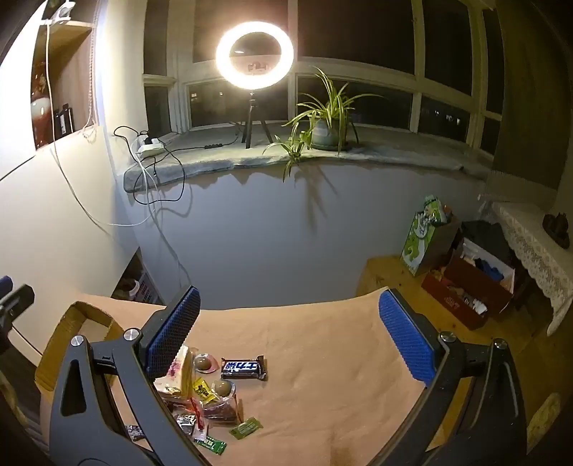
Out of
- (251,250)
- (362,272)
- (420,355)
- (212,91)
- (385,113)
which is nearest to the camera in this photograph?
(420,355)

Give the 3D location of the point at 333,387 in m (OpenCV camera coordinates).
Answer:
(0.075, 0.257, 0.281)

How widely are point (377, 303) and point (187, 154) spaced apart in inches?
29.32

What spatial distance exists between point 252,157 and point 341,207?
344 mm

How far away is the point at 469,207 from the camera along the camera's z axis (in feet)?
2.59

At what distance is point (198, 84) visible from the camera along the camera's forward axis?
1.10 meters

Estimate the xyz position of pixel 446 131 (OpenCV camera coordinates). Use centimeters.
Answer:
(126.6, -76.5, 130.1)

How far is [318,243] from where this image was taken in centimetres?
82.8

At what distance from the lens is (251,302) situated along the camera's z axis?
98.7cm

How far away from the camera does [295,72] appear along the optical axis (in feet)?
3.56

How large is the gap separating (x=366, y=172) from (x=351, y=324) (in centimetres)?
49.3

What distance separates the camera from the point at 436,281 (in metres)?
0.68

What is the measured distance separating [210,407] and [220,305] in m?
0.78

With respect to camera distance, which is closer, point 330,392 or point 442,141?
point 330,392

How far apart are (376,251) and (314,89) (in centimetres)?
100.9

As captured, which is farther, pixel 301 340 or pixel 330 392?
pixel 301 340

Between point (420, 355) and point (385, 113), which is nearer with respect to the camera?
point (420, 355)

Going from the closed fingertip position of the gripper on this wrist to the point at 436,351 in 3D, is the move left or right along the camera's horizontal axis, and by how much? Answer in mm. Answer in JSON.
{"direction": "right", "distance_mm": 55}

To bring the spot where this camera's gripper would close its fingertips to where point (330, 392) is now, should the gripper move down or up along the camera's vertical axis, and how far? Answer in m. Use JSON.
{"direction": "down", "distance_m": 0.227}

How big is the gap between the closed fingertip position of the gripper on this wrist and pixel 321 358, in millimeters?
281

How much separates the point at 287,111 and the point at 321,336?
1.27 meters

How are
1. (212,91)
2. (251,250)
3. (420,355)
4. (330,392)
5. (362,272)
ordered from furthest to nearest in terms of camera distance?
(212,91) > (362,272) > (251,250) > (330,392) > (420,355)

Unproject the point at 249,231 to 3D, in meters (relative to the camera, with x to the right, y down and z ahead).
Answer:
(-0.132, 0.014, 0.772)

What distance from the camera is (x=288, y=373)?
30.7cm

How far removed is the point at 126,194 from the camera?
64.7 centimetres

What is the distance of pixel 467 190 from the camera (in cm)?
73.8

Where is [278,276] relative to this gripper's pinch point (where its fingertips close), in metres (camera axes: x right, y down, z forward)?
(-0.039, 0.168, 0.772)
